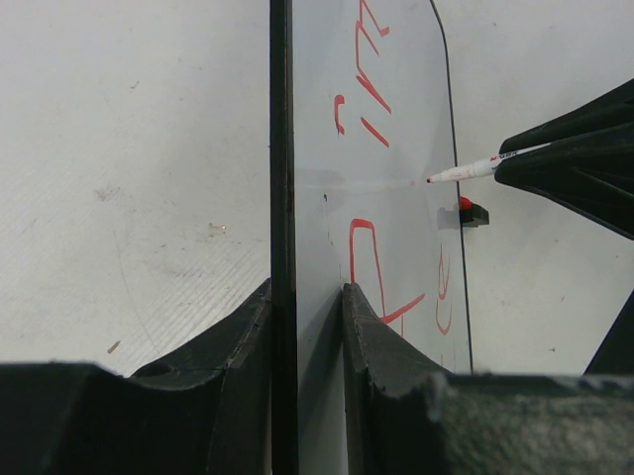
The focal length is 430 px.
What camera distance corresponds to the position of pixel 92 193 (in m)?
0.36

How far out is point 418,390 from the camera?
4.1cm

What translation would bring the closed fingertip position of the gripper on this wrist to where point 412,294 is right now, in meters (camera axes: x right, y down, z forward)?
(0.052, 0.011, 0.076)

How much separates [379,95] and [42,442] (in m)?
0.20

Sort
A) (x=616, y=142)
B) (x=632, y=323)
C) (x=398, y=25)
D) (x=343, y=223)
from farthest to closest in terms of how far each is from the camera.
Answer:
(x=632, y=323) → (x=398, y=25) → (x=616, y=142) → (x=343, y=223)

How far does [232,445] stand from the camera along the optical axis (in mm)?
74

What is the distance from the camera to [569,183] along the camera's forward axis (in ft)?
0.69

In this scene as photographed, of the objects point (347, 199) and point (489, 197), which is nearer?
point (347, 199)

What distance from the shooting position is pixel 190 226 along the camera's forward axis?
1.216 ft

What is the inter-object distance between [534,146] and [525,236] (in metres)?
0.22

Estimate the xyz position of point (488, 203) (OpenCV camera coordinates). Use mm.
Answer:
(169, -33, 417)

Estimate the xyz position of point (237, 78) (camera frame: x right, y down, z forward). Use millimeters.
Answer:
(-74, -148, 402)

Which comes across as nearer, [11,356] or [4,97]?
[11,356]

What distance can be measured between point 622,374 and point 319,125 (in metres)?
0.42

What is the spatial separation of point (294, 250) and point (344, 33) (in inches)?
4.16

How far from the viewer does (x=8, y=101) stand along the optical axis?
370mm

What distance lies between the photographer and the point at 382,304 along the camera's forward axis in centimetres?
18.2

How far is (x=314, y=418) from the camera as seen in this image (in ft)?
0.39

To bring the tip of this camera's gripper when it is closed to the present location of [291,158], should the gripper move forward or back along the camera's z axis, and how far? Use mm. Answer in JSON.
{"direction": "back", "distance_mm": 24}

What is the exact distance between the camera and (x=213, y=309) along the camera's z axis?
36.0 centimetres

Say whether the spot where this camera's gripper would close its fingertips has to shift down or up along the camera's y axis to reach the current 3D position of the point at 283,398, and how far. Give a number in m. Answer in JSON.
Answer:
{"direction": "down", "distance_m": 0.023}

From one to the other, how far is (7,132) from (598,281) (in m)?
0.56

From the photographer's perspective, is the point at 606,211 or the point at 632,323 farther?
the point at 632,323

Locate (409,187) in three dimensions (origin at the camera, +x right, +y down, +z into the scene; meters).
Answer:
(0.052, -0.028, 0.241)

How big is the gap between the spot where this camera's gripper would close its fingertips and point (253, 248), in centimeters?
23.2

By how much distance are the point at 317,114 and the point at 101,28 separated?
0.35m

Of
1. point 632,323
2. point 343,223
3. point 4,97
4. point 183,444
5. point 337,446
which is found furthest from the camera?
point 632,323
